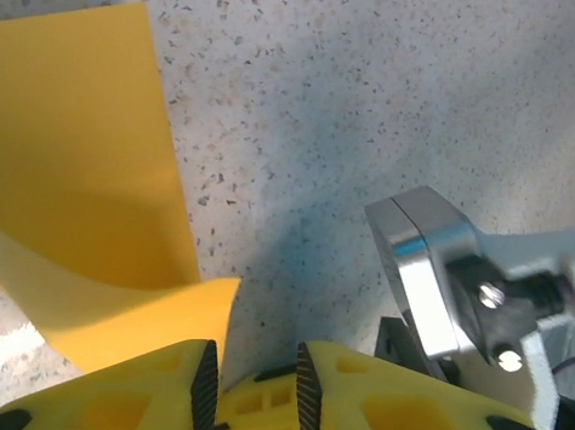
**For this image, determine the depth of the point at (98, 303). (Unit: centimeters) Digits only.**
13.2

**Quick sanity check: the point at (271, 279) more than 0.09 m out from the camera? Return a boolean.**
true

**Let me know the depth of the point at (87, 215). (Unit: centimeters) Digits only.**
12.6

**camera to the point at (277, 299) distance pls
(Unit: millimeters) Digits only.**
194

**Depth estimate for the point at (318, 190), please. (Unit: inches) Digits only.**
7.9

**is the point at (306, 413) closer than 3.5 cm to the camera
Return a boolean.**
false

